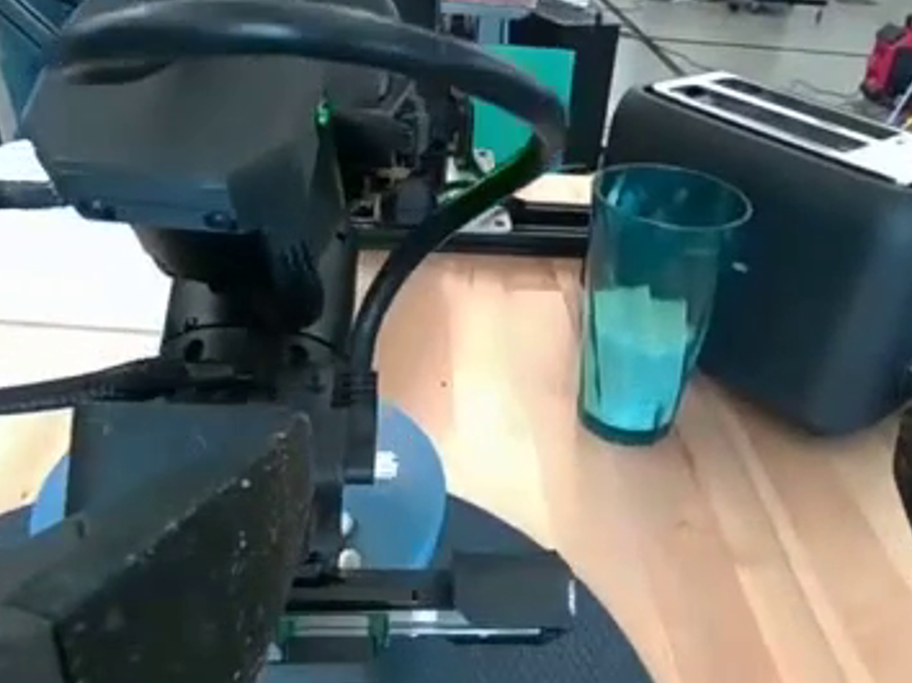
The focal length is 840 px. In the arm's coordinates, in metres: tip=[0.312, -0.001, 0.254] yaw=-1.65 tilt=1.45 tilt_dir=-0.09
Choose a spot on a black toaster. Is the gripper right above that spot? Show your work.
Black toaster: at (823, 246)
Where the gripper would land: below the picture
Error right in the picture ~ 0.178 m
Error up in the picture ~ 0.368 m
Picture right, in the arm's axes = (cos(yaw), sin(yaw)) = (cos(-1.65), sin(-1.65)) = (-0.079, -0.997)
Picture up, in the arm's axes = (-sin(yaw), cos(yaw)) = (0.997, -0.079)
Move = error right * picture right + error up * picture up = 0.178 * (-0.079, -0.997) + 0.368 * (0.997, -0.079) = (0.353, -0.207) m
Goal = tip + move = (0.312, -0.001) + (0.353, -0.207) = (0.665, -0.208) m
Distance to move = sqrt(0.353**2 + (-0.207)**2) = 0.409 m
Lined up (within 0.02 m)? 0.409 >= 0.02, so no
